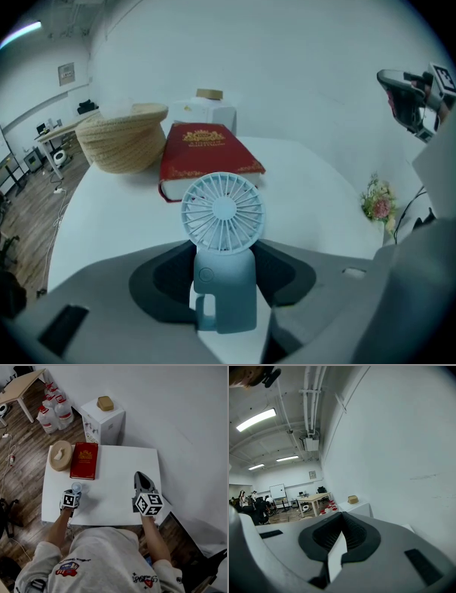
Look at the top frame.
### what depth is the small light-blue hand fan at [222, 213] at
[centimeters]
8.7 cm

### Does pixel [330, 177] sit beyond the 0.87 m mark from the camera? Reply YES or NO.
NO

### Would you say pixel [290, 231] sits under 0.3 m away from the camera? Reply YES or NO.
YES

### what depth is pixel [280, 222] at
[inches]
7.9 in

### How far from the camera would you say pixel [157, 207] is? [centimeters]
17.5 cm

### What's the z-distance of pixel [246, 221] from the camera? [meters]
0.089 m

